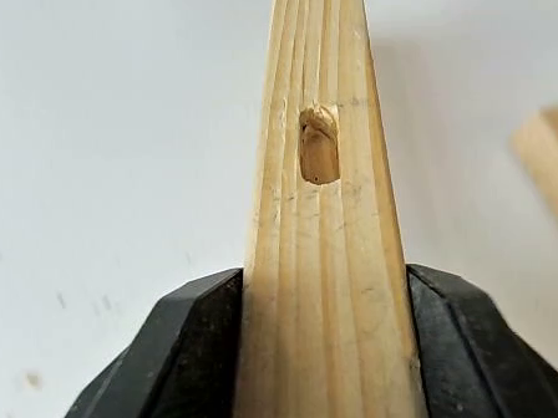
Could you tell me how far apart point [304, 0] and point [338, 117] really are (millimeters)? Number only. 74
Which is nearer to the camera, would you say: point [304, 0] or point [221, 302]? point [221, 302]
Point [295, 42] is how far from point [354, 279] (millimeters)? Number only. 102
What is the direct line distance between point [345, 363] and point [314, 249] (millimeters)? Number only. 30
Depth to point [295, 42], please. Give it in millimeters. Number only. 151
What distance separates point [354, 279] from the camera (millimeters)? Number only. 86
